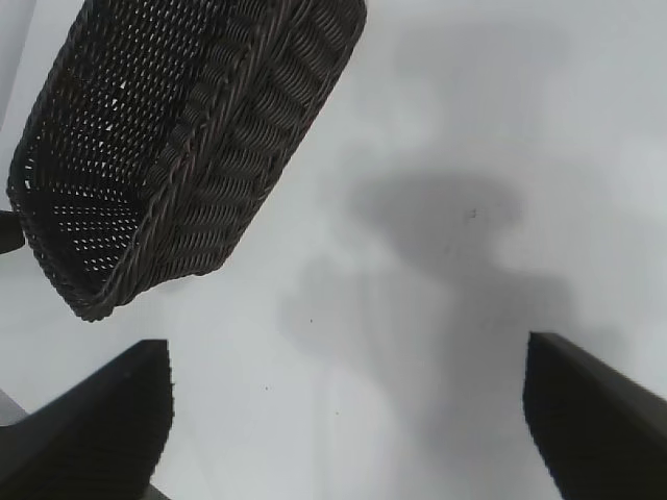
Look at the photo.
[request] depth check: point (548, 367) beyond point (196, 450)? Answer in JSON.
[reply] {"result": false}
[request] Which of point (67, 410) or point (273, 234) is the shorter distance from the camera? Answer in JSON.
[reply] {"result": "point (67, 410)"}
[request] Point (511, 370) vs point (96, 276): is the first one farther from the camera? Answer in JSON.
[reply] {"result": false}
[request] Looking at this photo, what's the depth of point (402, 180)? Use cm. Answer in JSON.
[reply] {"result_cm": 33.0}
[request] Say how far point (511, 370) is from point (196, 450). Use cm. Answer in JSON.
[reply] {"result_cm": 22.2}
